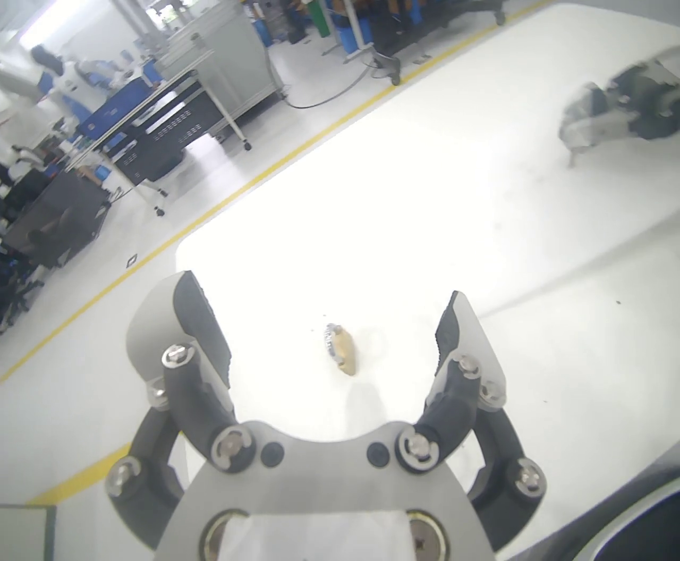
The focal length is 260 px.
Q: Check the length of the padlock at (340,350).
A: 2 in.
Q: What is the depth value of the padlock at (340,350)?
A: 10 in.
